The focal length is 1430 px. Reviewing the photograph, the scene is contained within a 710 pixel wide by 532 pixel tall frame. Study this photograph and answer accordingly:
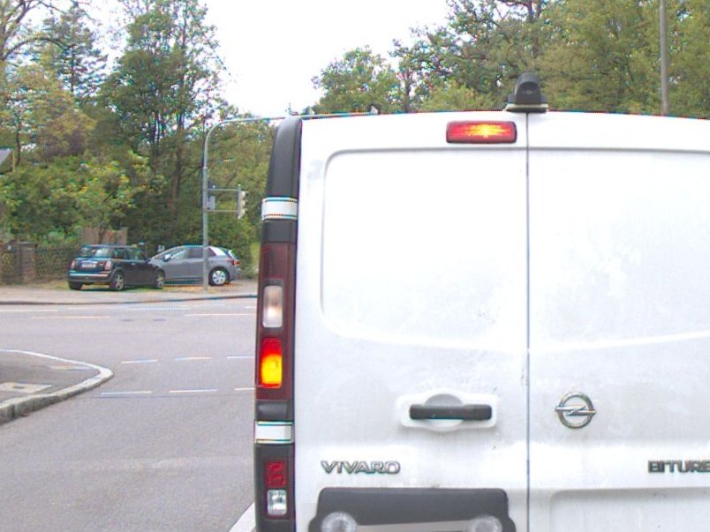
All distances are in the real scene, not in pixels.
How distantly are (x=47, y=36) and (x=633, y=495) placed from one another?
59.7 meters

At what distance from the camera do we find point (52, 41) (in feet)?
223

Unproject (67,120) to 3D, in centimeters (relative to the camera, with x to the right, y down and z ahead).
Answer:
(-1108, -541, 5699)

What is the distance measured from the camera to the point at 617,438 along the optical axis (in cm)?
457

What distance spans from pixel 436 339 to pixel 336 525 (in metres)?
0.65

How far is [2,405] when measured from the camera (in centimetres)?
1332

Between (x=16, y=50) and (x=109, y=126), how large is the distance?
5727mm

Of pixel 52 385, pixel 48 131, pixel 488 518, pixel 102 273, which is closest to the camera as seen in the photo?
pixel 488 518

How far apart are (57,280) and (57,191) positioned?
305cm

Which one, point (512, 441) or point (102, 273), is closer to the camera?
point (512, 441)

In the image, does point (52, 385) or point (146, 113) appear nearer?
point (52, 385)

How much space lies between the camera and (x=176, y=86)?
6870cm

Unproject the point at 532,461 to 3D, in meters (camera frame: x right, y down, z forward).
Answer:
(0.57, 0.60, 4.58)

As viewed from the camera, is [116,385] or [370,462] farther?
[116,385]

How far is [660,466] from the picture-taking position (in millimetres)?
4548

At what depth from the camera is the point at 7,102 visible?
56.6m

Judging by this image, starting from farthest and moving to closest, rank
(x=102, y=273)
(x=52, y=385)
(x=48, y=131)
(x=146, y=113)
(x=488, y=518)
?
(x=146, y=113) > (x=48, y=131) > (x=102, y=273) > (x=52, y=385) > (x=488, y=518)

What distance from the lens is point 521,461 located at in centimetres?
458

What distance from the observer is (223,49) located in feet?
226

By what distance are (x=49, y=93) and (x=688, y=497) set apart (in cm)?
5599

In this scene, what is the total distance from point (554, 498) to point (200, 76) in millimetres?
64846

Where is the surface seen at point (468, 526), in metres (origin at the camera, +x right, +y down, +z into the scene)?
(0.37, 0.81, 4.67)

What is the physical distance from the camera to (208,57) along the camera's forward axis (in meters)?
69.4
